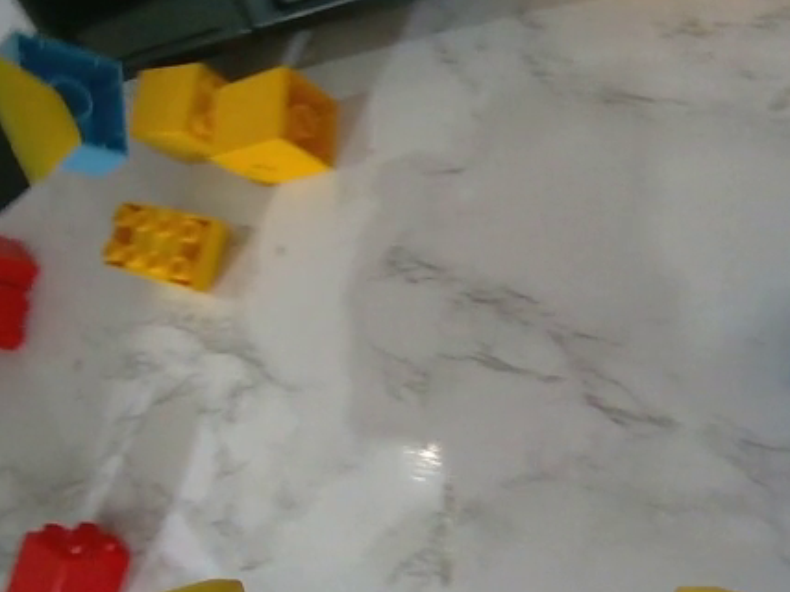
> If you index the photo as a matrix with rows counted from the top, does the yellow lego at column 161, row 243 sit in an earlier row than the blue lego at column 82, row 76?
no
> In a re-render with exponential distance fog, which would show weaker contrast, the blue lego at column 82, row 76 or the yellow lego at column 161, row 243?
the yellow lego
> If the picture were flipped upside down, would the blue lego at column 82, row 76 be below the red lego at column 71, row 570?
yes
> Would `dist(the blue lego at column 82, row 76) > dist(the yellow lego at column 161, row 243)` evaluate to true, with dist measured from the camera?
no
